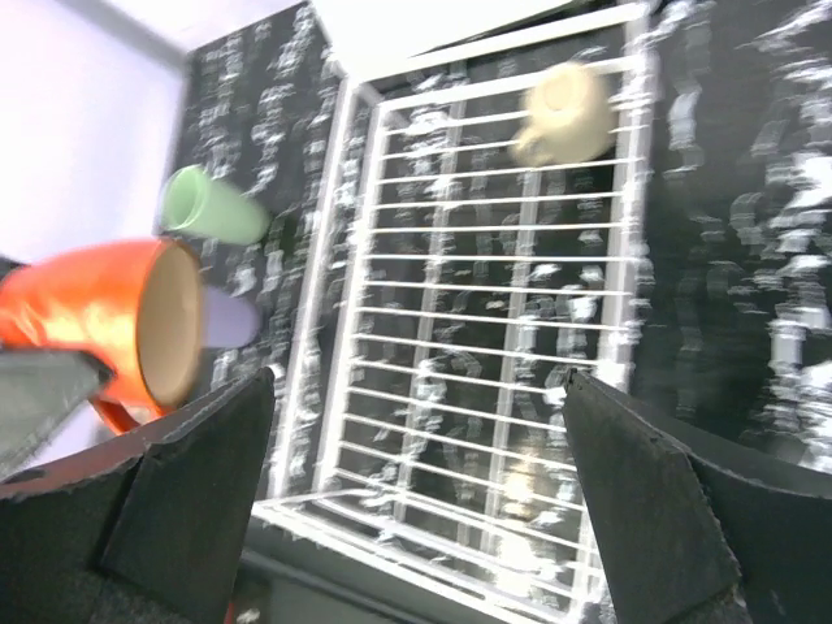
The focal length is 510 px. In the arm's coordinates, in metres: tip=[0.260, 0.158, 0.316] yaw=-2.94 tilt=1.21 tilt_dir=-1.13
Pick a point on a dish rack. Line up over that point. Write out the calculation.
Dish rack: at (440, 484)
Spot straight below the gripper: (625, 430)
Error right in the image ≈ -0.169 m
Error up in the image ≈ -0.042 m
Image right, in the arm's axes = (cos(yaw), sin(yaw)) = (cos(-2.94), sin(-2.94)) = (-0.980, -0.200)
Image up, in the arm's axes = (-sin(yaw), cos(yaw)) = (0.200, -0.980)
Move = error right · image right + error up · image up = -0.169 · (-0.980, -0.200) + (-0.042) · (0.200, -0.980) = (0.157, 0.075) m
New position = tip + move = (0.260, 0.158) + (0.157, 0.075) = (0.417, 0.233) m
Length of the move = √(0.157² + 0.075²) = 0.174 m
Lined up before the move (within 0.02 m)? 0.174 ≥ 0.02, so no
